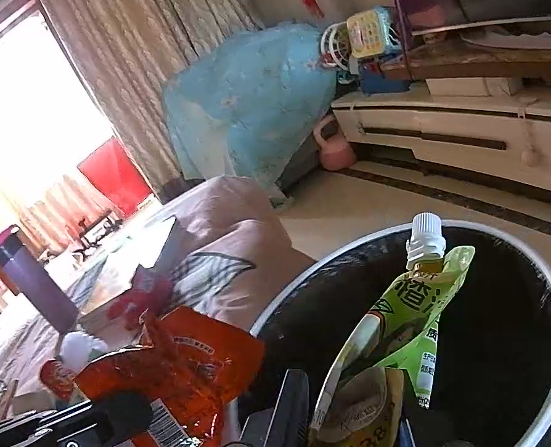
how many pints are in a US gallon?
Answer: There are 8 pints in a US gallon.
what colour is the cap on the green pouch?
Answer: white
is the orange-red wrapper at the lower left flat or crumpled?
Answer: crumpled
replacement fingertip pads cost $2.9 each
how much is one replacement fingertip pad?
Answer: One replacement fingertip pad costs $2.9.
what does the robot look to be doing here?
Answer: putting rubbish in a bin
Hey, which is nearer the camera, point (x=110, y=163) or the green pouch @ (x=397, y=327)? Format: JSON
Answer: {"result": "green pouch @ (x=397, y=327)"}
Report the depth value at the purple bottle @ (x=26, y=277). (in centimeters) Format: JSON
Answer: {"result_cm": 50.9}
